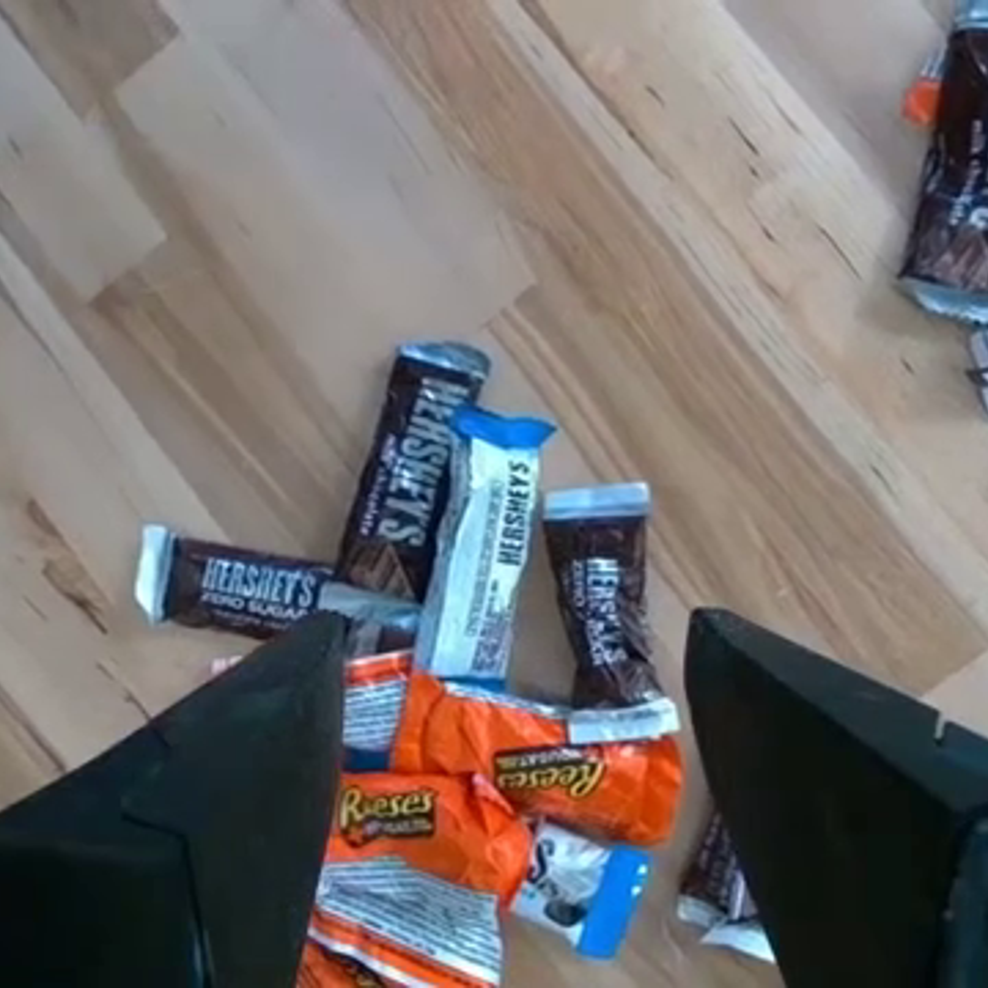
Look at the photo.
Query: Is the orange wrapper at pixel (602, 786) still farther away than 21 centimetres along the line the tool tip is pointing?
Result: no
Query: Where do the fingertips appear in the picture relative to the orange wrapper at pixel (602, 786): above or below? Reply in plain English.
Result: In the picture, the fingertips are above the orange wrapper at pixel (602, 786).
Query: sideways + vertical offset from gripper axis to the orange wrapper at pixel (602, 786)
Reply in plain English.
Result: Jog 3.5 centimetres to the right and 11.4 centimetres down.
